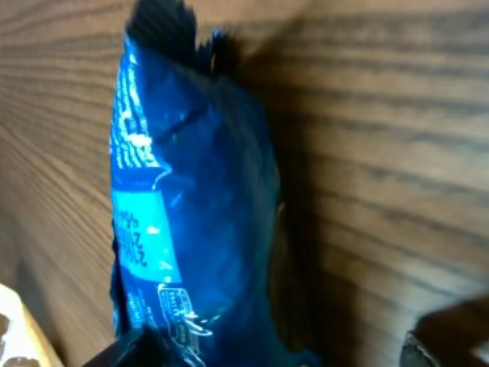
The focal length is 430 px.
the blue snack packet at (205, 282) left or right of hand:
left
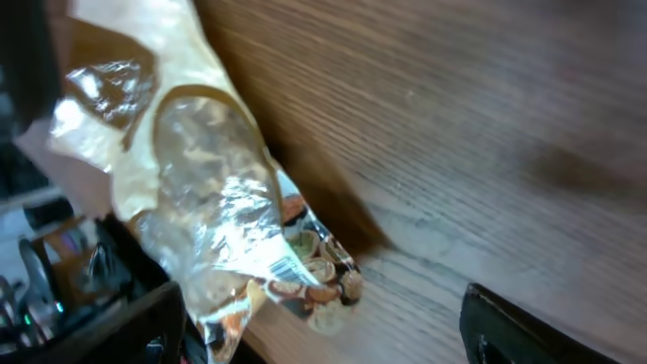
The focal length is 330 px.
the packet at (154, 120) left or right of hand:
left
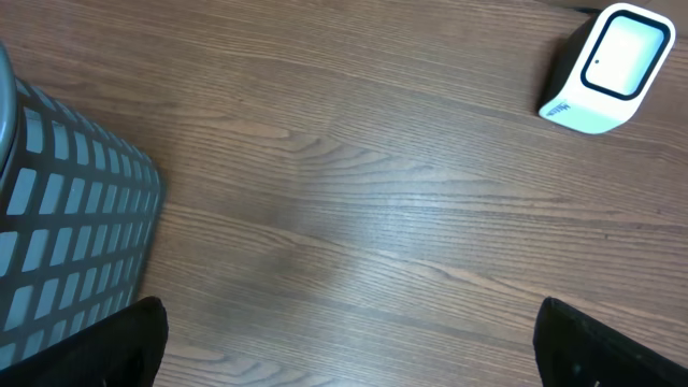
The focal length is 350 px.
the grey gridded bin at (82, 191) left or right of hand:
left
